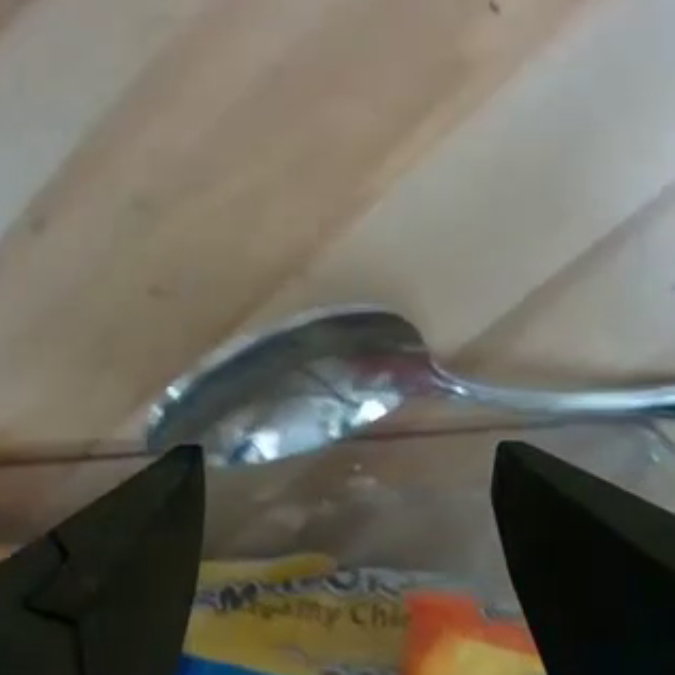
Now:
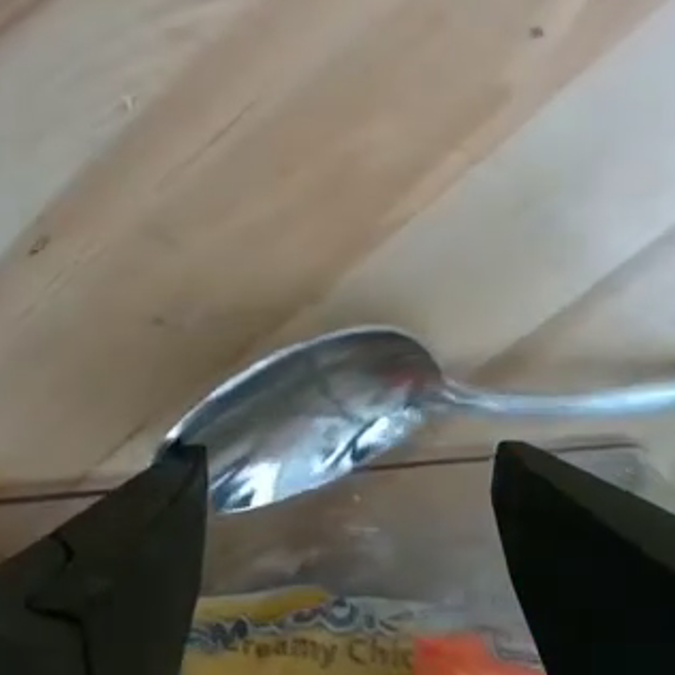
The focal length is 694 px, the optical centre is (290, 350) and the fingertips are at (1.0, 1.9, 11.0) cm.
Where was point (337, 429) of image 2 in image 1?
[329, 406]
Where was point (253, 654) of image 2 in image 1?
[260, 615]
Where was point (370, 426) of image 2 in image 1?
[361, 405]
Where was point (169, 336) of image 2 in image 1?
[165, 305]
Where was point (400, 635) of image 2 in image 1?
[400, 599]
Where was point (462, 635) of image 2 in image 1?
[456, 599]
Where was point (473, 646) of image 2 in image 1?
[466, 609]
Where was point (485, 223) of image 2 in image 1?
[465, 192]
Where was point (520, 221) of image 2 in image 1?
[499, 190]
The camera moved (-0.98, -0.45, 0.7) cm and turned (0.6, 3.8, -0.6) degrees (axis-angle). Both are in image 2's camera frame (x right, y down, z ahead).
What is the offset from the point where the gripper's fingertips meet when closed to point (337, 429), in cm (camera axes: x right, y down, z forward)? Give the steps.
Match in image 1: (329, 406)
Lens distortion: small
With the camera's turn undone = (329, 406) rotated by (-0.6, -3.8, 0.6) degrees = (282, 413)
Shift in x = 282 - 337 = -55 px
Pixels from centre = 282 - 290 = -8 px
Depth = (focal length · move right - pixels from centre · move ahead) / shift = (694 · (-0.98) - (-8) · 0.7) / (-55) = (-680.12 - (-5.6)) / (-55) = -674.52 / (-55) = 12.3 cm
Right of the camera = (x - centre x) · depth / focal length = (337 - 290) · 12.3 / 694 = 0.8 cm
Down from the camera = (y - centre y) · depth / focal length = (429 - 350) · 12.3 / 694 = 1.4 cm
Offset = (right, down, depth) - fingertips = (0.8, 1.4, 12.3) - (1.0, 1.9, 11.0) = (-0.2, -0.5, 1.3) cm
Would closing now pinch that exact spot? maybe
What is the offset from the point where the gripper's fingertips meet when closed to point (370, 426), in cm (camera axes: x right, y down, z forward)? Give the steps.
Match in image 1: (361, 405)
Lens distortion: small
With the camera's turn undone = (361, 405) rotated by (-0.6, -3.8, 0.6) degrees = (314, 413)
Shift in x = 314 - 370 = -56 px
Pixels from centre = 314 - 290 = 24 px
Depth = (focal length · move right - pixels from centre · move ahead) / shift = (694 · (-0.98) - 24 · 0.7) / (-56) = (-680.12 - 16.8) / (-56) = -696.92 / (-56) = 12.4 cm
Right of the camera = (x - centre x) · depth / focal length = (370 - 290) · 12.4 / 694 = 1.4 cm
Down from the camera = (y - centre y) · depth / focal length = (426 - 350) · 12.4 / 694 = 1.4 cm
Offset = (right, down, depth) - fingertips = (1.4, 1.4, 12.4) - (1.0, 1.9, 11.0) = (0.4, -0.5, 1.4) cm
Would closing now pinch that exact spot? no
